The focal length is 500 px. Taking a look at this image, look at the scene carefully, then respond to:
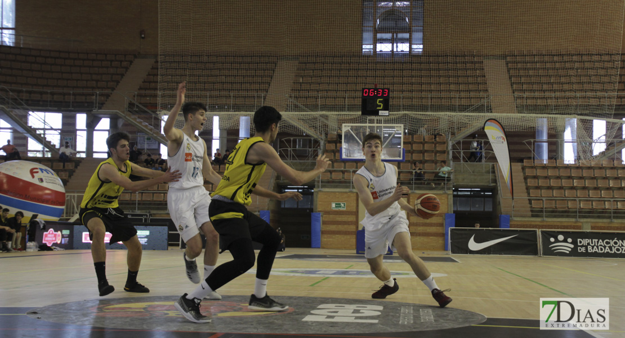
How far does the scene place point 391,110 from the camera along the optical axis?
24875 millimetres

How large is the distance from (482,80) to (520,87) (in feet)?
6.24

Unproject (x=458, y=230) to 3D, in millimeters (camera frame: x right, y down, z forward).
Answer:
(4918, 2064, 16797)

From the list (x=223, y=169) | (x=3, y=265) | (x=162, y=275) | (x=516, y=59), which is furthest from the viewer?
(x=516, y=59)

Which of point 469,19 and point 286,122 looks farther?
point 469,19

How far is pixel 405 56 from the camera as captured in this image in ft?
91.5

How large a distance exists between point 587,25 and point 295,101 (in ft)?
55.6

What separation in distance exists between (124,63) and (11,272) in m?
24.9

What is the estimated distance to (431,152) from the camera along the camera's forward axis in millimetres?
23234

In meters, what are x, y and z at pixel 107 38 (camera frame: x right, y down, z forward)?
(-12.94, -8.24, 31.44)

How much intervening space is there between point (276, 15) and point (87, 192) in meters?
25.0

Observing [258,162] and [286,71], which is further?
[286,71]

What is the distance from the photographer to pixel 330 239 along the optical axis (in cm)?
2134

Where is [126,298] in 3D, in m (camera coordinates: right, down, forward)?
(-1.88, 1.31, 5.04)

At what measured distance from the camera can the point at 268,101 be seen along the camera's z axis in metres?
25.8

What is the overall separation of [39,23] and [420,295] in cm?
3239

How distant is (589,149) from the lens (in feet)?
75.3

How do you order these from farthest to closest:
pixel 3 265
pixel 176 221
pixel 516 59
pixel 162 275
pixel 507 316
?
1. pixel 516 59
2. pixel 3 265
3. pixel 162 275
4. pixel 176 221
5. pixel 507 316

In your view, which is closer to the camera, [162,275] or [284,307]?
[284,307]

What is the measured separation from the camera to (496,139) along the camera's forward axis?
55.7ft

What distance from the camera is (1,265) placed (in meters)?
9.15

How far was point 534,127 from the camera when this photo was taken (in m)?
22.9

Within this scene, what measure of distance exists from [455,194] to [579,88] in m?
8.03
